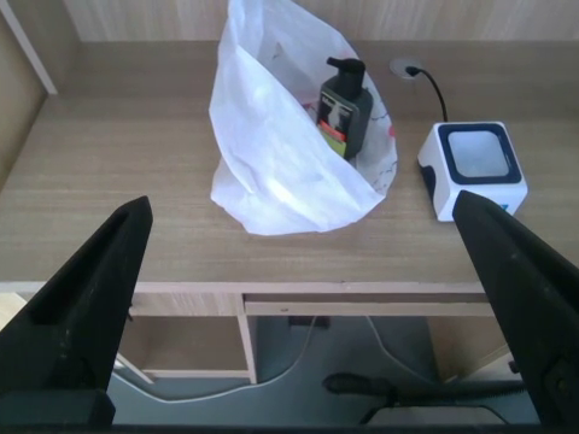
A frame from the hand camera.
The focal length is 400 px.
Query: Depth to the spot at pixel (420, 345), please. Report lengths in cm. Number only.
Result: 107.8
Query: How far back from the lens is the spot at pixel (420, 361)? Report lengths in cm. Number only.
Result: 105.6
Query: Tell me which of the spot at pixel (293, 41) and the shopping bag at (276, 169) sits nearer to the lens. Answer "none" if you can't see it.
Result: shopping bag at (276, 169)
